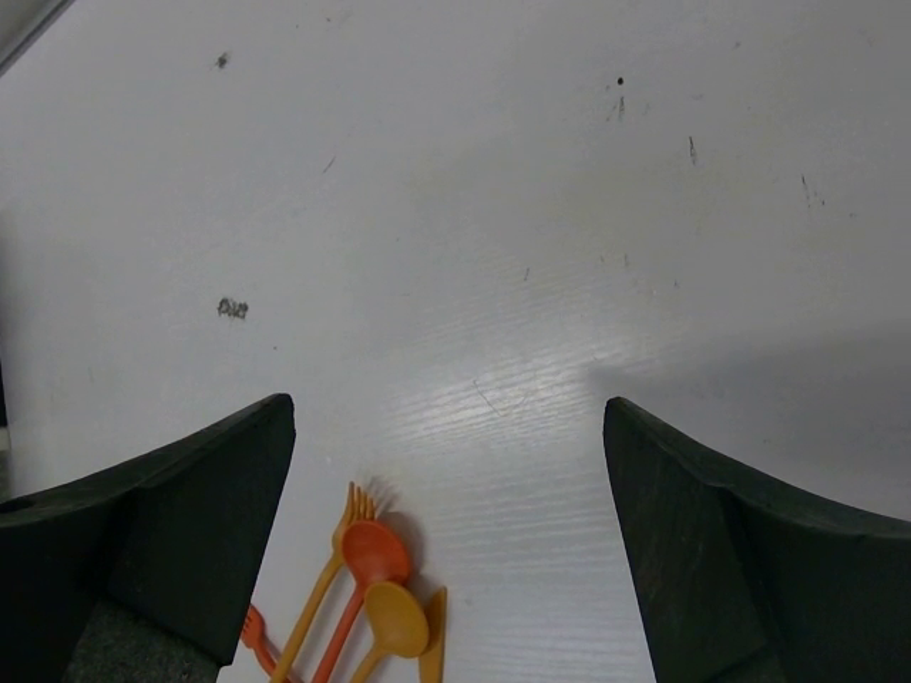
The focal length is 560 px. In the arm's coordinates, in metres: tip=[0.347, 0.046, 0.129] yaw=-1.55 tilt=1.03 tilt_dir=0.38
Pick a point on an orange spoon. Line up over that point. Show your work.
Orange spoon: pixel (375, 554)
Going straight down, the gripper lands at: (586, 395)
Gap right in the picture ≈ -0.108 m
Gap up in the picture ≈ -0.083 m
Picture right, in the arm's axes = (cos(yaw), sin(yaw)) = (cos(-1.55), sin(-1.55)) = (0.021, -1.000)
Picture up, in the arm's axes = (-sin(yaw), cos(yaw)) = (1.000, 0.021)
Move = gap right · picture right + gap up · picture up = -0.108 · (0.021, -1.000) + (-0.083) · (1.000, 0.021) = (-0.085, 0.106) m
New position = tip + move = (0.347, 0.046) + (-0.085, 0.106) = (0.262, 0.152) m
Length of the move = √((-0.085)² + 0.106²) = 0.136 m
Lined up to begin with (within 0.02 m)? 0.136 ≥ 0.02, so no
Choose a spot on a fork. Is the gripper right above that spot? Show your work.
Fork: pixel (359, 508)
Going straight down, the gripper lands at: (586, 395)
Gap right in the picture ≈ -0.125 m
Gap up in the picture ≈ -0.062 m
Picture right, in the arm's axes = (cos(yaw), sin(yaw)) = (cos(-1.55), sin(-1.55)) = (0.021, -1.000)
Picture up, in the arm's axes = (-sin(yaw), cos(yaw)) = (1.000, 0.021)
Move = gap right · picture right + gap up · picture up = -0.125 · (0.021, -1.000) + (-0.062) · (1.000, 0.021) = (-0.065, 0.124) m
New position = tip + move = (0.347, 0.046) + (-0.065, 0.124) = (0.282, 0.170) m
Length of the move = √((-0.065)² + 0.124²) = 0.140 m
Lined up (within 0.02 m)? 0.140 ≥ 0.02, so no
